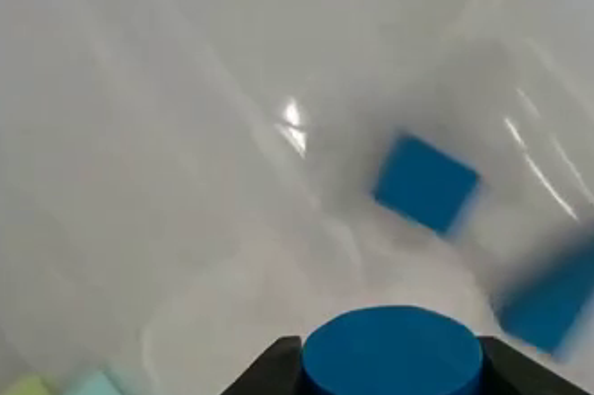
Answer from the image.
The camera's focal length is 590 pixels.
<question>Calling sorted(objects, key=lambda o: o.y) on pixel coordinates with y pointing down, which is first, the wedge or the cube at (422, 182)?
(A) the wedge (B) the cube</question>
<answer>B</answer>
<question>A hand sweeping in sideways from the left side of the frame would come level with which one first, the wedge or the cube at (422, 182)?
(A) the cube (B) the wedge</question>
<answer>A</answer>
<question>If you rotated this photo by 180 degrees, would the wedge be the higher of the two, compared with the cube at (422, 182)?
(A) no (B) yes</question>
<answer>B</answer>
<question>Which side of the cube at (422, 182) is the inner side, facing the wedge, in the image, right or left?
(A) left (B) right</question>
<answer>B</answer>
